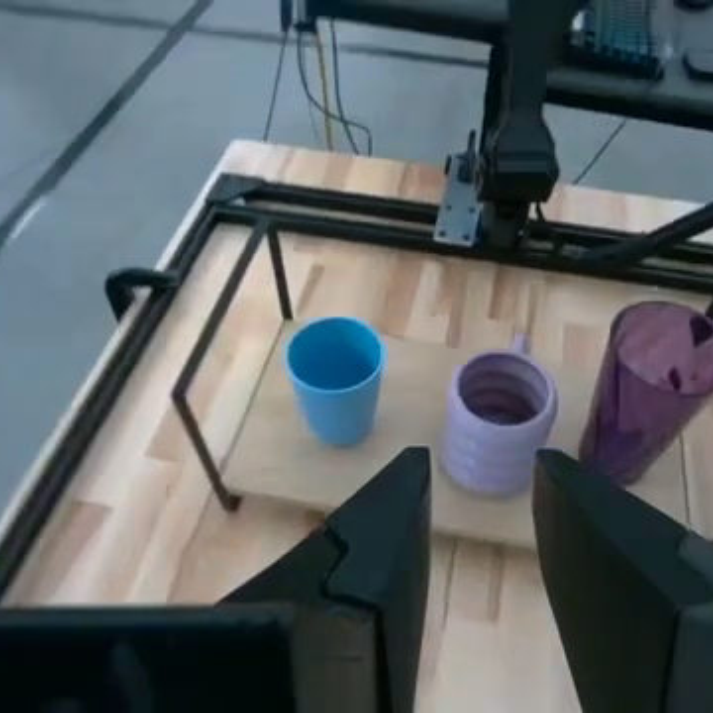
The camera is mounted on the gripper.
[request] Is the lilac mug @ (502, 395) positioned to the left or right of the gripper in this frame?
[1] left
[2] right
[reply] [2]
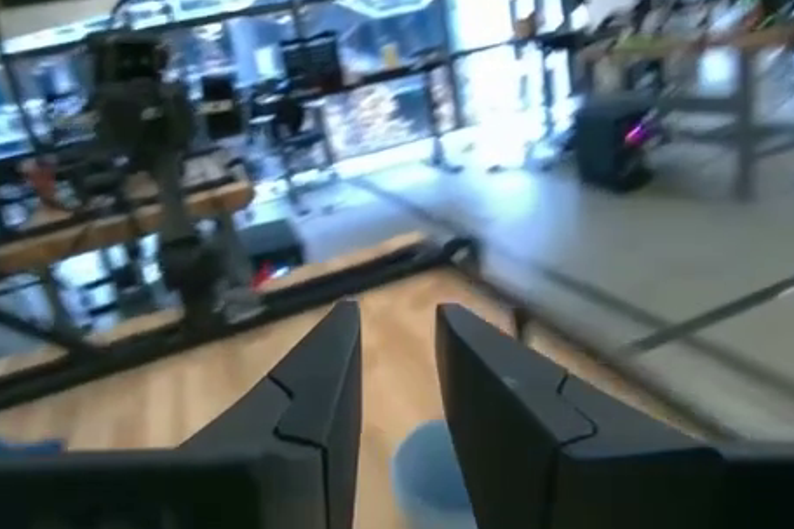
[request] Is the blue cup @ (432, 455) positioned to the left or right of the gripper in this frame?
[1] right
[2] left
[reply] [1]
